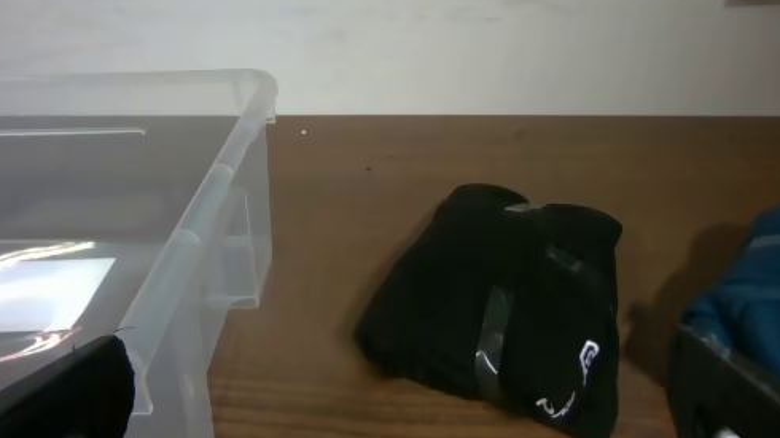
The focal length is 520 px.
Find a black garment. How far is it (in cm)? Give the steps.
Position in the image: (495, 246)
Endpoints: (399, 260), (617, 335)
Apparent span = sqrt((617 - 399)^2 + (335 - 260)^2) = 231 px
True span: about 13.1 cm
Depth = focal length * true span / apparent span = 520 * 13.1 / 231 = 29.5 cm
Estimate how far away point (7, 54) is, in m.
0.619
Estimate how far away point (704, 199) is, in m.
0.459
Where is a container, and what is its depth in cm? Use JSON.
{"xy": [70, 215], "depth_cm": 40.0}
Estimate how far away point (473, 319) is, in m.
0.275
